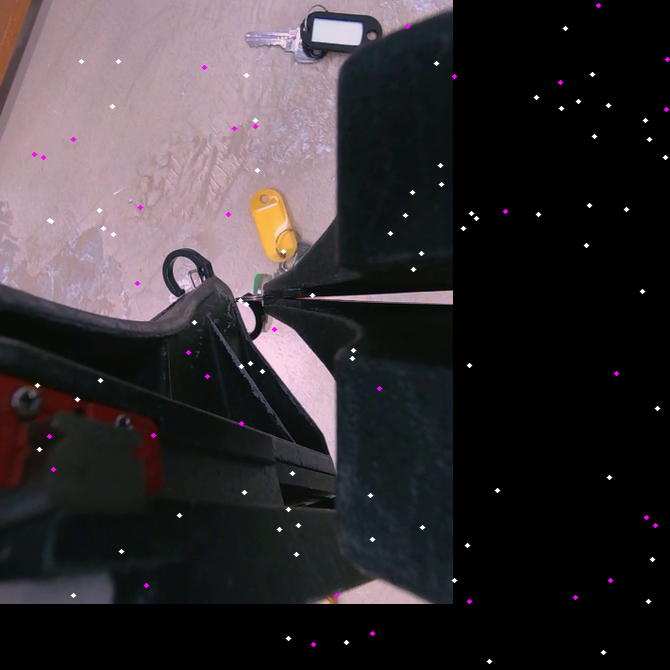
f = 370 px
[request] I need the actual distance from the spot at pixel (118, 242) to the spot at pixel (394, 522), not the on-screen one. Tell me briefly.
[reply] Around 26.6 cm.
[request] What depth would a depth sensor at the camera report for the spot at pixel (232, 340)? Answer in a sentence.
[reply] The spot at pixel (232, 340) sits about 12.6 cm away.
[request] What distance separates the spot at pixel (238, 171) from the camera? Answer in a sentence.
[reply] I'd say 24.8 cm.
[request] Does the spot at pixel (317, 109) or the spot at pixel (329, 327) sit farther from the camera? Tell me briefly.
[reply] Probably the spot at pixel (317, 109).
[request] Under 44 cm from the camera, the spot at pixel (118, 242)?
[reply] Yep
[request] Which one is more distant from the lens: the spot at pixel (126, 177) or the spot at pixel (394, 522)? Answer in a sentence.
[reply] The spot at pixel (126, 177), it's more distant.
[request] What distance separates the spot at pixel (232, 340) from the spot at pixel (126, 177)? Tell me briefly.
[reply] Straight line: 18.8 cm.
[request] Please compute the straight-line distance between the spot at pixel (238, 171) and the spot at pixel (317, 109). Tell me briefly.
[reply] 6.2 cm or so.
